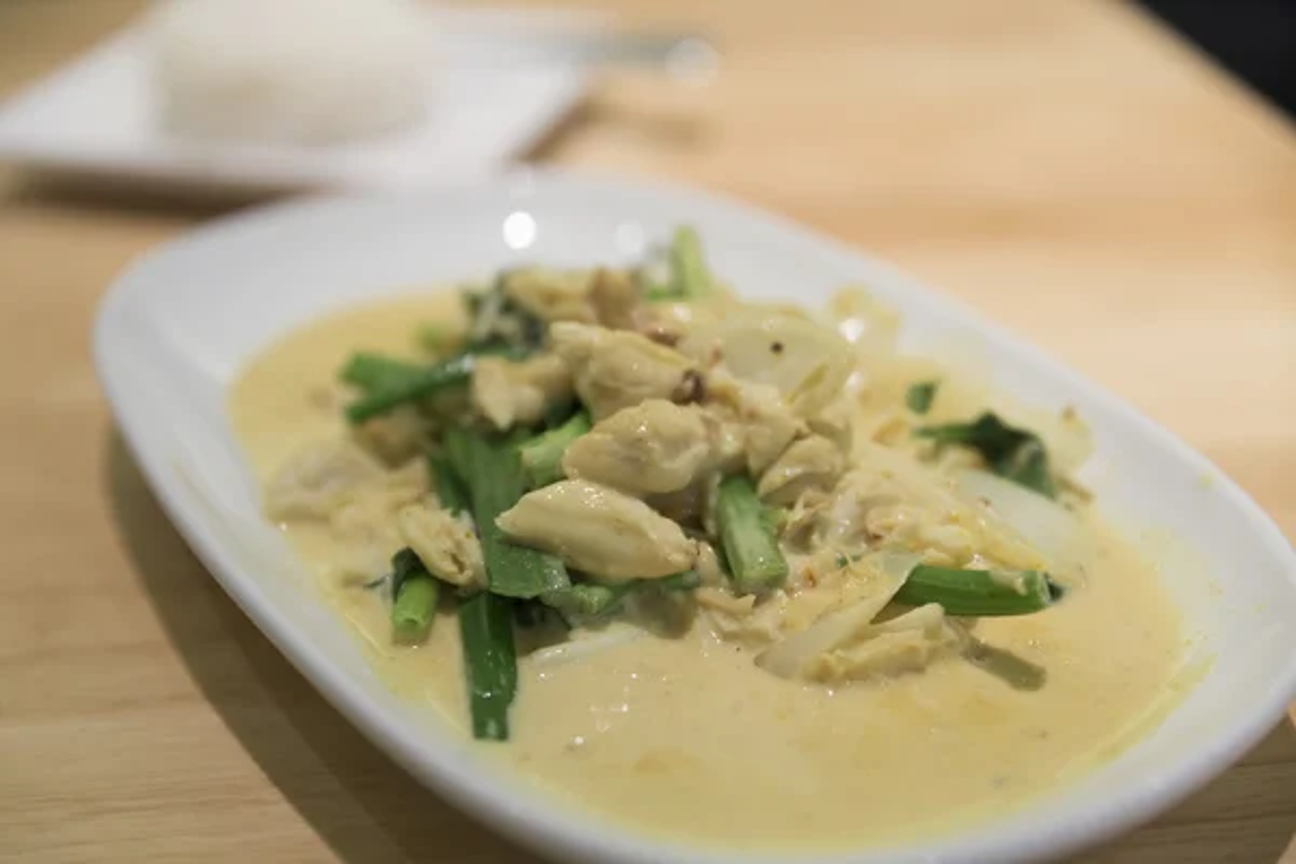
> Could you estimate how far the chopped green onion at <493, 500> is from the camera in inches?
Approx. 16.1 in.
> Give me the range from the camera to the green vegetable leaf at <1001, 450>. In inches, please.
Approx. 17.1 in.
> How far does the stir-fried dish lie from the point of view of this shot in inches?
Approx. 15.8 in.
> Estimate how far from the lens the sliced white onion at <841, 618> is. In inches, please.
Approx. 14.6 in.
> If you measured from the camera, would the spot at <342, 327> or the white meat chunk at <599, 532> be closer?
The white meat chunk at <599, 532>.
